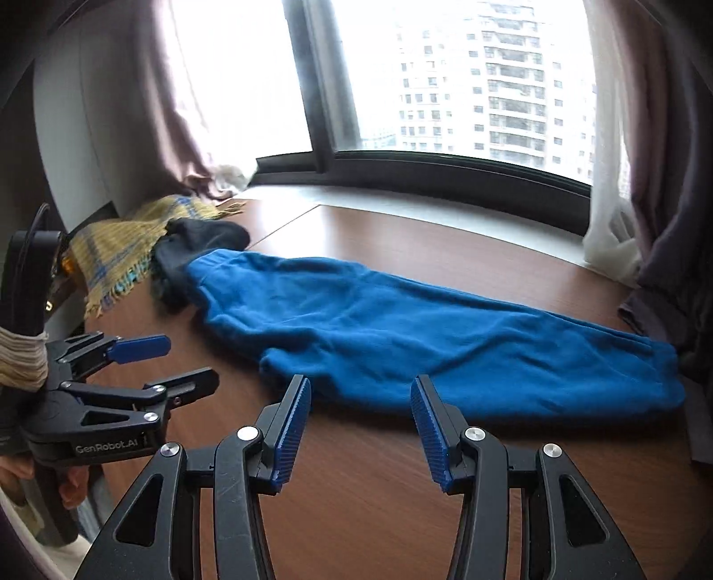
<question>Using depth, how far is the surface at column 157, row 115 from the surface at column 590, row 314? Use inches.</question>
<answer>around 47.3 inches</answer>
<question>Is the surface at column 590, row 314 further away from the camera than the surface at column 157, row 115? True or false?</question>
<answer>false</answer>
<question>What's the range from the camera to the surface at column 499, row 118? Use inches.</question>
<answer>around 14.9 inches</answer>
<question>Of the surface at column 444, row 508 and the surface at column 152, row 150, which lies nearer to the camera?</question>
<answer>the surface at column 444, row 508</answer>
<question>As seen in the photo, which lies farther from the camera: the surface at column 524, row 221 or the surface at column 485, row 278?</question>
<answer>the surface at column 524, row 221</answer>
